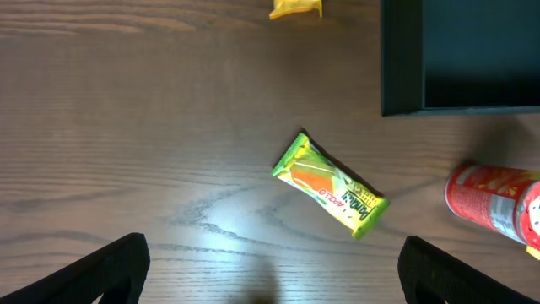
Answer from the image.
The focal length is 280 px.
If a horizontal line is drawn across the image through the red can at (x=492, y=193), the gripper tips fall below it.
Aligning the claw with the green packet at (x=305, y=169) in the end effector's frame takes 3.6 cm right and 7.7 cm down.
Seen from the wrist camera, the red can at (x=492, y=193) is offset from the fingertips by 20.7 cm right.
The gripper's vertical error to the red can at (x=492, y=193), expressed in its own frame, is 7.4 cm down.
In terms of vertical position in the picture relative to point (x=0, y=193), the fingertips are further down.
